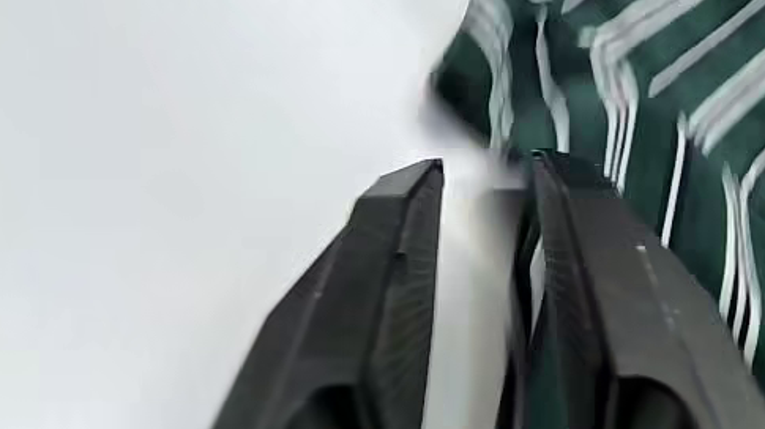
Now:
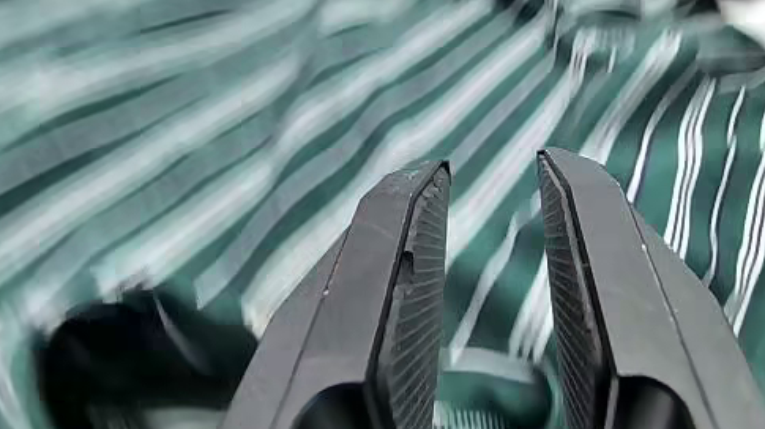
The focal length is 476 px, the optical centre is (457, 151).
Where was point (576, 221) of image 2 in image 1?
on the gripper
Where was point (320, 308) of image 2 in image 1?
on the gripper
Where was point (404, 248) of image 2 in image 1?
on the gripper
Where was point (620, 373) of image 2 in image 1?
on the gripper
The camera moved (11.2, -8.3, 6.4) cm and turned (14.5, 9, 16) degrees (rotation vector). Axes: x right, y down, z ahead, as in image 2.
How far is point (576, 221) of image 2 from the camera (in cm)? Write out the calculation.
Match in image 1: it moves with the camera, so can't triangulate
Estimated depth ≈ 7.1 cm
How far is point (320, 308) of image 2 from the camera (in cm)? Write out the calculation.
Match in image 1: it moves with the camera, so can't triangulate
Estimated depth ≈ 6.1 cm
